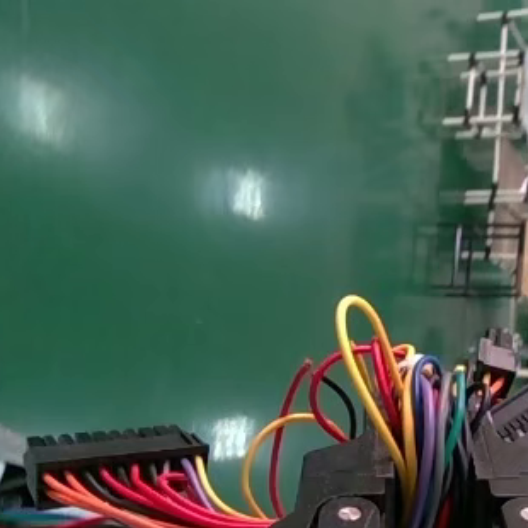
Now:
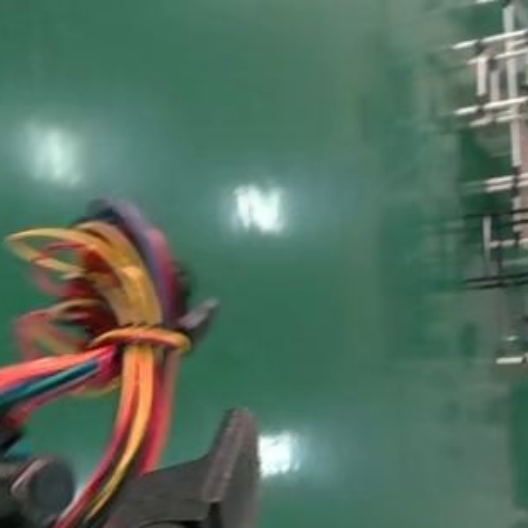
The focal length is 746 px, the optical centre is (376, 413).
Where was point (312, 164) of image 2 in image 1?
[294, 153]
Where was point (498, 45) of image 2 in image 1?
[490, 62]
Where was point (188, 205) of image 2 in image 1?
[165, 176]
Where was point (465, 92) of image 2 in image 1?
[454, 104]
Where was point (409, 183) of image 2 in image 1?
[388, 184]
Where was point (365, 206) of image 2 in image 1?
[341, 201]
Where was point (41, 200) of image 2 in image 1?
[23, 152]
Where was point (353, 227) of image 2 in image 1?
[327, 220]
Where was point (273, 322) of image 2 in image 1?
[236, 301]
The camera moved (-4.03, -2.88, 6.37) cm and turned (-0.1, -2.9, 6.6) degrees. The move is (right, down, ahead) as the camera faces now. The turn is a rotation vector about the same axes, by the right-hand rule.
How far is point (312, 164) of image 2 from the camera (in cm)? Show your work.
Same point in image 1: (294, 153)
Lens distortion: small
Corrected for the turn = (294, 153) rotated by (0.1, 2.9, -6.6) degrees = (303, 162)
Parallax in x = 303 - 312 = -9 px, too small to triangulate
Depth by eye ≈ 239.6 cm
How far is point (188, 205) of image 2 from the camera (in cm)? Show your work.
Same point in image 1: (165, 176)
Lens distortion: small
Corrected for the turn = (165, 176) rotated by (0.1, 2.9, -6.6) degrees = (180, 201)
Parallax in x = 180 - 188 = -8 px, too small to triangulate
Depth by eye ≈ 186.1 cm
